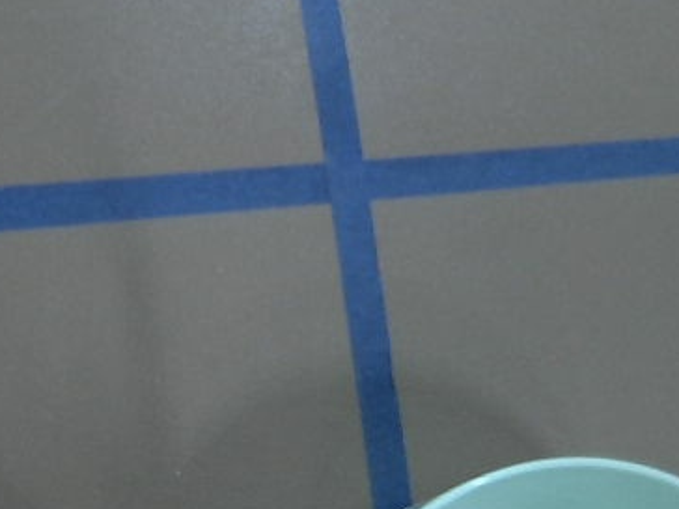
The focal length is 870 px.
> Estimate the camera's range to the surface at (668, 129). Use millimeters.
242 mm.
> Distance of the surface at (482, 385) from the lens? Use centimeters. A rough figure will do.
21 cm.
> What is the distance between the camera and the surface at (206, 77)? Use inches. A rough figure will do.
8 in.
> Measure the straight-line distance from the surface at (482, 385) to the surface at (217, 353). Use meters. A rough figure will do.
0.07 m.
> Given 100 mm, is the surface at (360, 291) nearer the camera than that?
No.
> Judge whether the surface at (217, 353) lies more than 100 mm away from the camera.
Yes.
